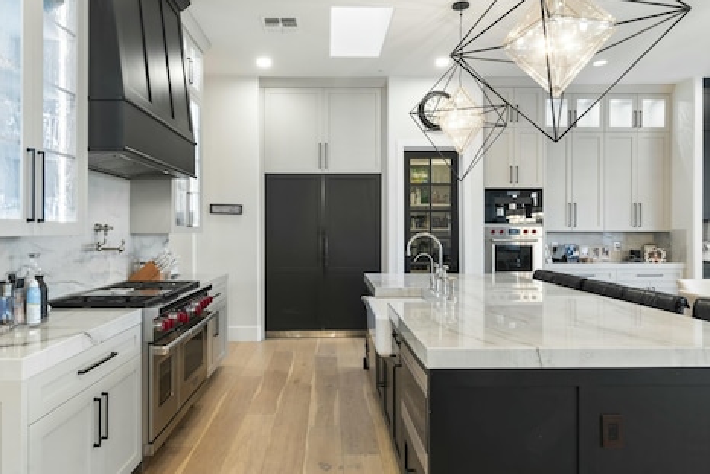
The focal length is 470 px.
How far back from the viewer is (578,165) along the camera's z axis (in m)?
6.04

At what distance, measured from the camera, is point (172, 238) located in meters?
4.96

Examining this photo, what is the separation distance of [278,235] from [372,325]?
2.59 metres

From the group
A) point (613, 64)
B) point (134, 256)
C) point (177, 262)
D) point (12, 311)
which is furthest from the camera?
point (613, 64)

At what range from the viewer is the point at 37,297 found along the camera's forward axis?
200cm

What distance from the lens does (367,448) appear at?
9.31 feet

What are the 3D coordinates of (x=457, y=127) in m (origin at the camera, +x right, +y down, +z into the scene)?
(0.82, -0.89, 3.88)

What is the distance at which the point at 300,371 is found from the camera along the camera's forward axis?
4.40m

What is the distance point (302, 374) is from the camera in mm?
4299

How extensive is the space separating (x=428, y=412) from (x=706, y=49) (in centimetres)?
526

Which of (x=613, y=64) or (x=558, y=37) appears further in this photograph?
(x=613, y=64)

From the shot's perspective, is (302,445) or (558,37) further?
(302,445)

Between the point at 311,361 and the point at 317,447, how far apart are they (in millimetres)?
1870

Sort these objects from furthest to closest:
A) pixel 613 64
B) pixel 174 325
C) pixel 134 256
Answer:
pixel 613 64, pixel 134 256, pixel 174 325

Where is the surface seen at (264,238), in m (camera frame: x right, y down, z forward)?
(-1.10, 0.02, 5.66)

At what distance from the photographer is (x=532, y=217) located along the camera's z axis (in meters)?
5.81

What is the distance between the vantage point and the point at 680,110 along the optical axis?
5.98 metres

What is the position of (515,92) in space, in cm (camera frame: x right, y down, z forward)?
(195, -176, 587)

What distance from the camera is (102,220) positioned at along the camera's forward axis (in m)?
3.23

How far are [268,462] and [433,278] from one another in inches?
59.5

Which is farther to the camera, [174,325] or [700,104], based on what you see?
[700,104]

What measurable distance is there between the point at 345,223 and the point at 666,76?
4.19 meters

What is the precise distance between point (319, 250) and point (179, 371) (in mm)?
2983
